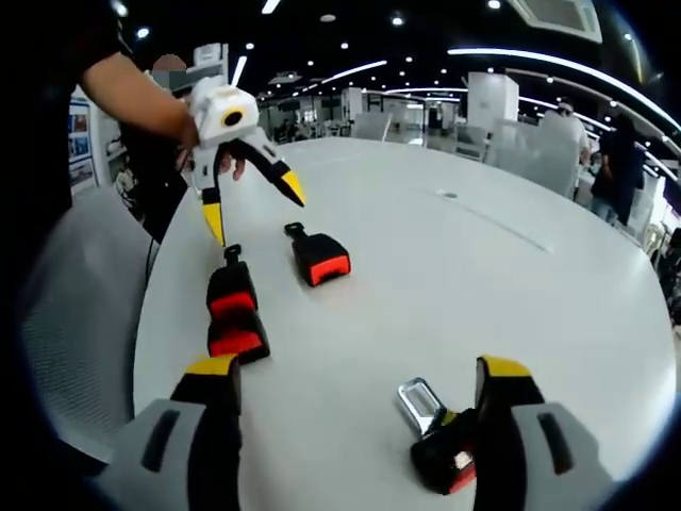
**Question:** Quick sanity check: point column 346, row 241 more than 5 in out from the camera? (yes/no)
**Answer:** Yes

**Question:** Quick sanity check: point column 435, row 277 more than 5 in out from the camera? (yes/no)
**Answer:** Yes

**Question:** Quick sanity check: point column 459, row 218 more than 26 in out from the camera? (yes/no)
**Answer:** No

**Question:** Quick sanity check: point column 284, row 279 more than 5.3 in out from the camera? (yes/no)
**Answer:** Yes

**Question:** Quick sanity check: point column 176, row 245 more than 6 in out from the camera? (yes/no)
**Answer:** Yes

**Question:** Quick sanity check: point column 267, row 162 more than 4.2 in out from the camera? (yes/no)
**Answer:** Yes

